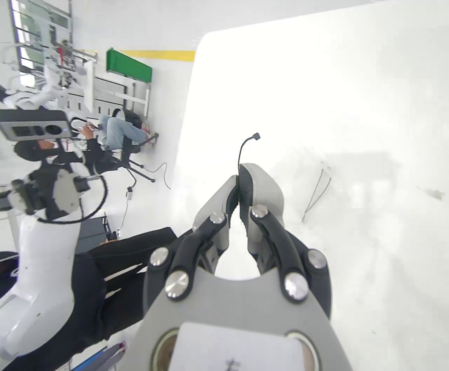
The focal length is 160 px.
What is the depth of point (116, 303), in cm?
59.1
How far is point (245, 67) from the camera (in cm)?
30.8
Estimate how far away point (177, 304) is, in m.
0.053
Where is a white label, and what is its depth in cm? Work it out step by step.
Position in the image: (203, 347)
Edge pixels: (175, 346), (301, 346)
Size in pixels = 301 − 175 = 126 px
Physical size ≈ 3.6 cm
Depth = focal length × physical size / size in pixels = 160 × 3.6 / 126 = 4.6 cm
